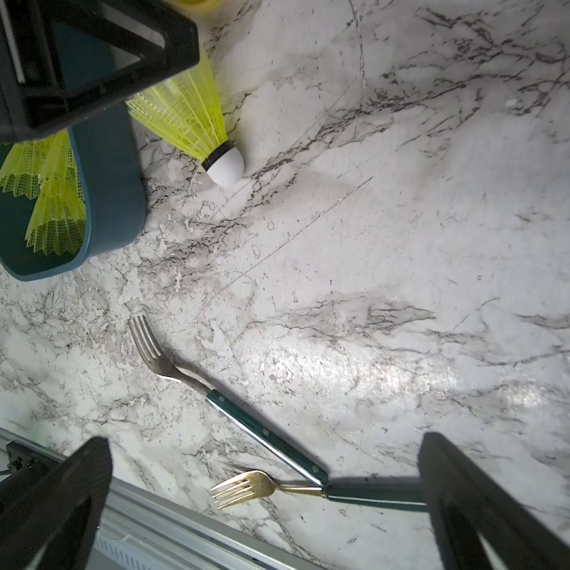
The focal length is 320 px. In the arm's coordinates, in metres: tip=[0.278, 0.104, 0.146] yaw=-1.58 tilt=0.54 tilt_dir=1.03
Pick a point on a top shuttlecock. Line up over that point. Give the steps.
Top shuttlecock: at (177, 108)
Spot straight below the gripper: (359, 319)
Error right in the image ≈ -0.103 m
Error up in the image ≈ 0.123 m
Image right, in the arm's axes = (cos(yaw), sin(yaw)) = (cos(-1.58), sin(-1.58)) = (-0.009, -1.000)
Image up, in the arm's axes = (-sin(yaw), cos(yaw)) = (1.000, -0.009)
Move = error right × image right + error up × image up = -0.103 × (-0.009, -1.000) + 0.123 × (1.000, -0.009) = (0.124, 0.102) m
New position = tip + move = (0.278, 0.104) + (0.124, 0.102) = (0.402, 0.206) m
Length of the move = √(0.124² + 0.102²) = 0.161 m
Lined up before the move (within 0.02 m)? 0.161 ≥ 0.02, so no
